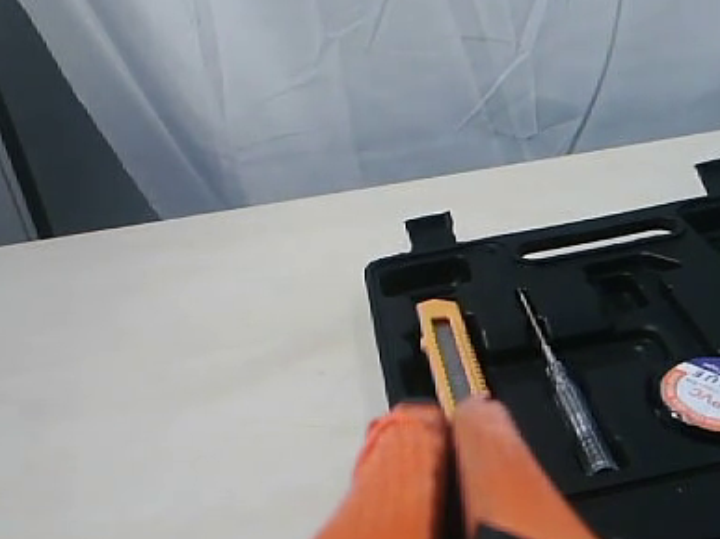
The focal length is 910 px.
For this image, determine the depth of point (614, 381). Approximately 16.9 in.
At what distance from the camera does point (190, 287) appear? It's roughly 24.1 in from the lens.
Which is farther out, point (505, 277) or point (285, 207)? Point (285, 207) is the more distant one.
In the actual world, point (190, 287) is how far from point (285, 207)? I'd say 4.4 in.
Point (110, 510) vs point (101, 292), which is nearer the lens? It looks like point (110, 510) is nearer.
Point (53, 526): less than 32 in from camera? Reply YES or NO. YES
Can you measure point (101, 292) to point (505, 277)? Straight line: 10.9 in.
